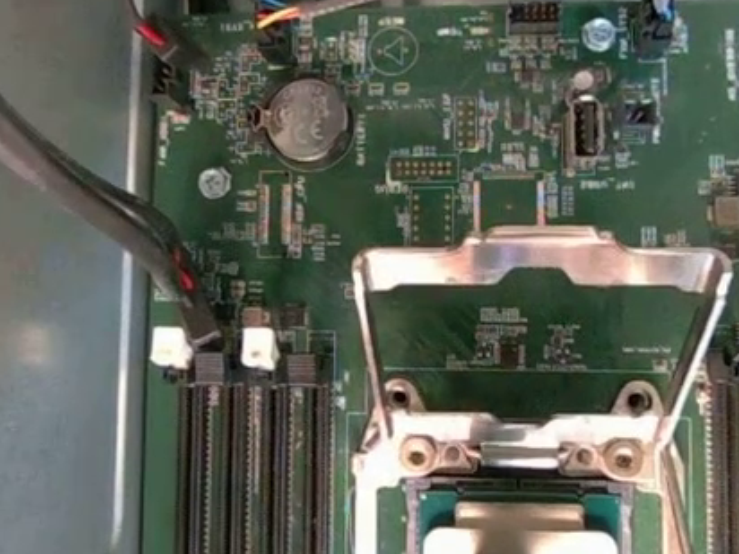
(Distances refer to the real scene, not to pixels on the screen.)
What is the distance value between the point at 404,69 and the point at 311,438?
0.303 ft

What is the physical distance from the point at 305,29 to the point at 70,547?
131 mm

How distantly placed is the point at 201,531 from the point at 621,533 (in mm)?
97

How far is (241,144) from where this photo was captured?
0.592 feet

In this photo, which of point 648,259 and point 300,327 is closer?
point 648,259

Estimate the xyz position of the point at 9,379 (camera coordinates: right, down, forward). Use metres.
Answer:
(-0.065, 0.019, 0.132)

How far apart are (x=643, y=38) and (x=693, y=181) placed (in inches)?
1.39

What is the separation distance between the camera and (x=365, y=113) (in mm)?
177

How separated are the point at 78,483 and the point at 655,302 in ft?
0.441

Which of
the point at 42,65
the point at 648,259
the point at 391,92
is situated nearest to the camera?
the point at 648,259

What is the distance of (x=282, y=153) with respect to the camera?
0.565ft

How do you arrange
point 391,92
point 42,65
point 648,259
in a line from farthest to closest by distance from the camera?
point 391,92 > point 42,65 > point 648,259

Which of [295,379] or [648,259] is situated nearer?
[648,259]

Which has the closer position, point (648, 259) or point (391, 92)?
point (648, 259)

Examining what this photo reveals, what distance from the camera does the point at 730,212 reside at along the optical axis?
0.528ft

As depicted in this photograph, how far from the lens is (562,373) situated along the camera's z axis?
165 mm

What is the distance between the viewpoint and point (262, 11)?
16.2 centimetres

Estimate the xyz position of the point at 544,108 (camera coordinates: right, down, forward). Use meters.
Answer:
(0.042, -0.041, 0.170)

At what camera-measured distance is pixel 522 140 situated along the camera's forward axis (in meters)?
0.170

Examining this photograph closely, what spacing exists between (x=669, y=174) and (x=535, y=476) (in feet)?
0.253

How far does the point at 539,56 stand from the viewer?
0.172 m

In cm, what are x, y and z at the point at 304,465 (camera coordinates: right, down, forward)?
(-1.5, 4.4, 17.0)

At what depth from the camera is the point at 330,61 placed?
17.9 centimetres
